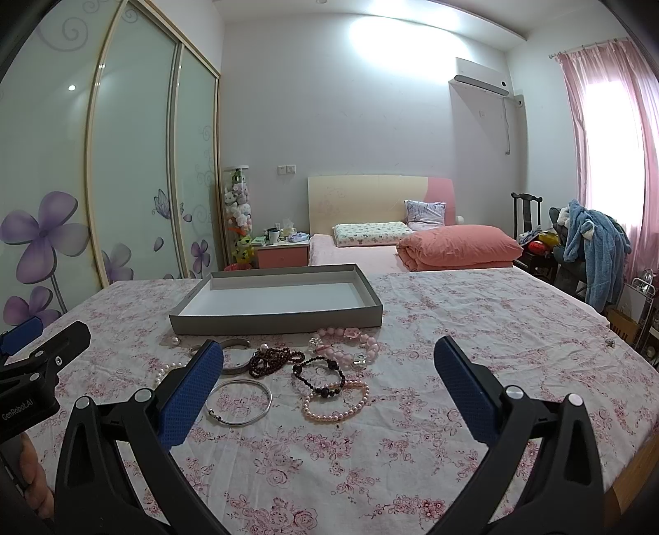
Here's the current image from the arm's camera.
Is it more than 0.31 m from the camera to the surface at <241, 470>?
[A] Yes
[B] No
[B]
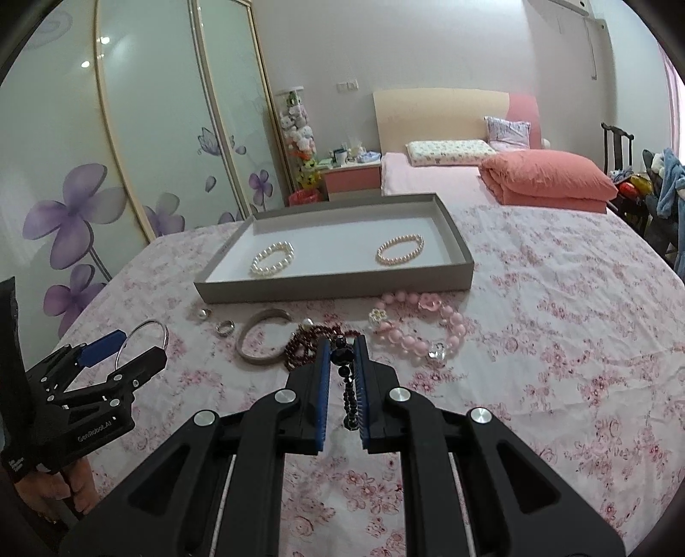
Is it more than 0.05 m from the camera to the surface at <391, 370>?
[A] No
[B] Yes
[B]
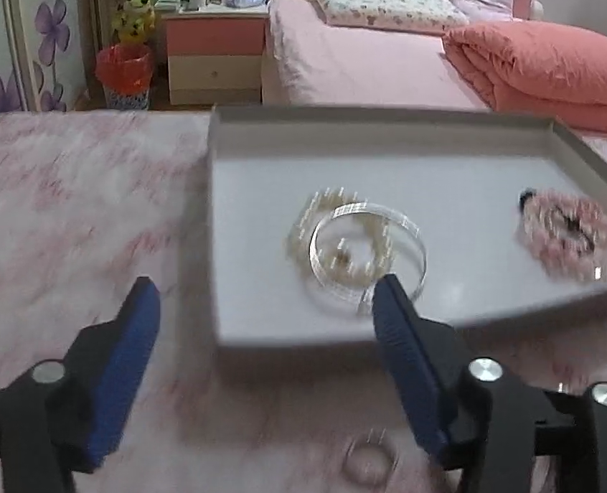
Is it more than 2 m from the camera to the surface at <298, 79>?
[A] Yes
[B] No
[B]
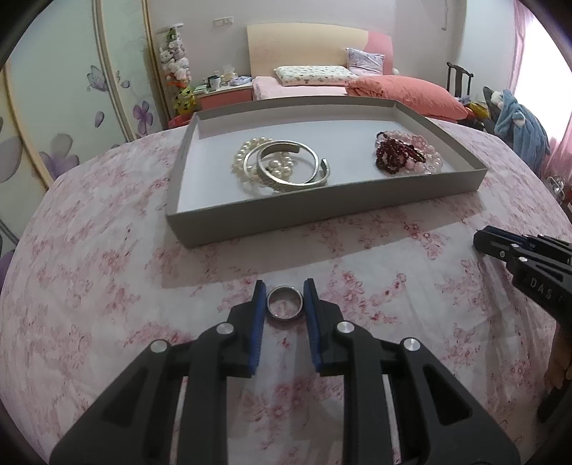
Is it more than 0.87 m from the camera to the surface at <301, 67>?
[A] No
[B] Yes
[B]
